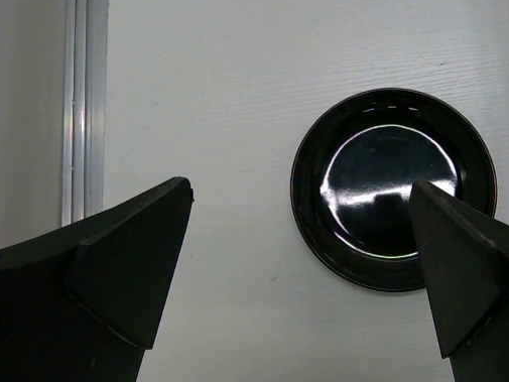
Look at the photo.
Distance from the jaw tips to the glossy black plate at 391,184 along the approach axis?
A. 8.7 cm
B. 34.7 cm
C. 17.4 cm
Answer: A
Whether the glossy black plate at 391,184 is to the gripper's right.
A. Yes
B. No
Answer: A
